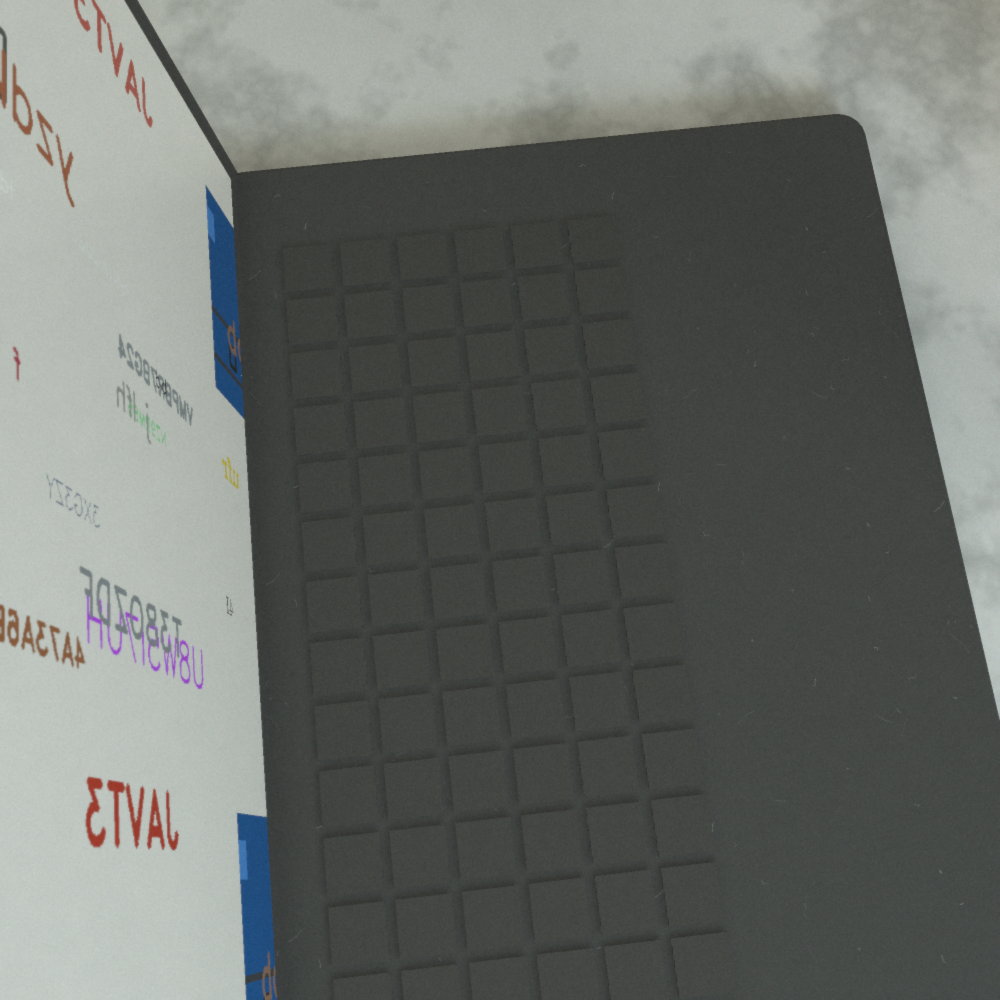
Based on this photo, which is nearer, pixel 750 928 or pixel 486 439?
pixel 750 928

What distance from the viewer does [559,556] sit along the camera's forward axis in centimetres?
38.4

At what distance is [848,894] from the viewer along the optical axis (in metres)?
0.355

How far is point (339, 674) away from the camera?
37.3cm

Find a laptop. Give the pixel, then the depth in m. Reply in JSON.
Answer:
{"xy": [469, 566], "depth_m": 0.383}

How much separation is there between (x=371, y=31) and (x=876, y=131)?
18.5 cm

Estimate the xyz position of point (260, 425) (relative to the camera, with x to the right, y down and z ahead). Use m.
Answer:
(-0.076, -0.024, 0.397)

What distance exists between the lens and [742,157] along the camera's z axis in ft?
1.398

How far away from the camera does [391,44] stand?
45.3 centimetres

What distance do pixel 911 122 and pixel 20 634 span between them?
1.174 ft

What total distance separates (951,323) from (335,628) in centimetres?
22.9

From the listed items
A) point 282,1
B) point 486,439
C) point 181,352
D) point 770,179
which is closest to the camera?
point 181,352

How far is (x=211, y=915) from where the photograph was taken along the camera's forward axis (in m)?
0.297

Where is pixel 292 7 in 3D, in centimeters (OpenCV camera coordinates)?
(-7.6, -18.0, 45.8)

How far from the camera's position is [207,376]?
0.356 meters

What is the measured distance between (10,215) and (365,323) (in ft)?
0.568

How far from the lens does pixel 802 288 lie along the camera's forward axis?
1.350ft

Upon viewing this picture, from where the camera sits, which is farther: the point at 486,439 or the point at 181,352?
the point at 486,439
